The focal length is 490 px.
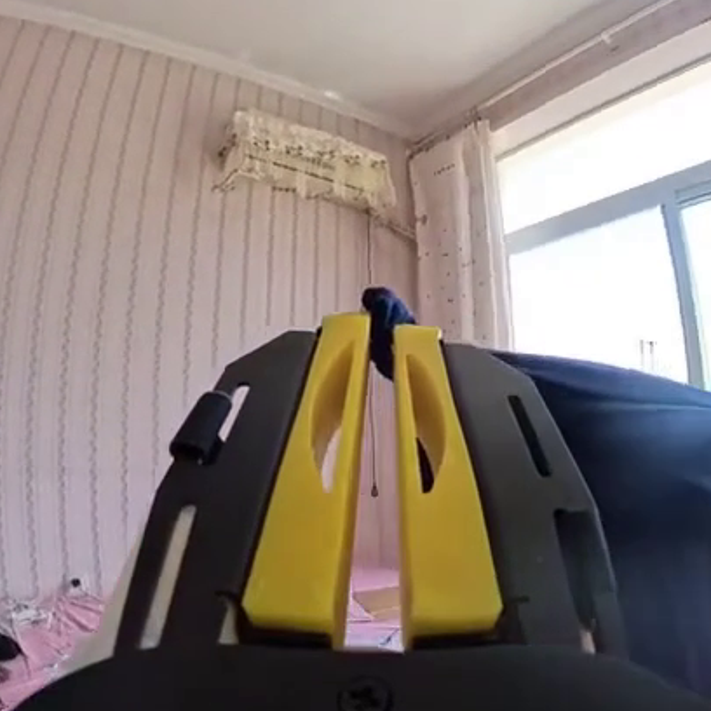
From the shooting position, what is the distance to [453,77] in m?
2.504

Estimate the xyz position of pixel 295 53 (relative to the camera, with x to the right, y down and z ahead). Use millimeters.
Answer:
(-322, -1526, 2207)

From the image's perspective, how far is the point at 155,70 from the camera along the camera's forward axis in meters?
2.009

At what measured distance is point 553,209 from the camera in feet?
8.468

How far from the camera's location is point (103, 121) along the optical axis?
6.044ft

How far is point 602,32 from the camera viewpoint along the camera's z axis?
6.702 feet

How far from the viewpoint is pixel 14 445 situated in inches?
61.24

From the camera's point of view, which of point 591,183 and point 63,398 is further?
point 591,183

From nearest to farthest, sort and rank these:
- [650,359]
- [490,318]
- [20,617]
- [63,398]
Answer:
1. [20,617]
2. [63,398]
3. [650,359]
4. [490,318]

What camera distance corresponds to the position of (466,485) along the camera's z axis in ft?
0.261

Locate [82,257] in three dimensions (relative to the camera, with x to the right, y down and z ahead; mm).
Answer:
(-1087, -372, 1768)

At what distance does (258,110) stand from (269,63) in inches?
10.29

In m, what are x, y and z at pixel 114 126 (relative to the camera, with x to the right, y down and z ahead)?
(-1.072, -0.979, 1.870)

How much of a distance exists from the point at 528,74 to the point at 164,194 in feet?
6.915

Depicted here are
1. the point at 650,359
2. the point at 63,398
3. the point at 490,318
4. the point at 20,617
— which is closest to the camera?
the point at 20,617

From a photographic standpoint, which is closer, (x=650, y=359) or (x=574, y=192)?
(x=650, y=359)

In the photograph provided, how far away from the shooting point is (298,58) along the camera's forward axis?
7.403 feet

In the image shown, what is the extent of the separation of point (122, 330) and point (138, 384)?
0.223m

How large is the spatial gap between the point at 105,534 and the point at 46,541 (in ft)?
0.767

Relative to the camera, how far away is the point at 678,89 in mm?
1940

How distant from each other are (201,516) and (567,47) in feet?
9.816

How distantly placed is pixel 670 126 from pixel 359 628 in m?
2.638

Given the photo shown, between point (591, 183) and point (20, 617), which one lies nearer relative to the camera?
point (20, 617)
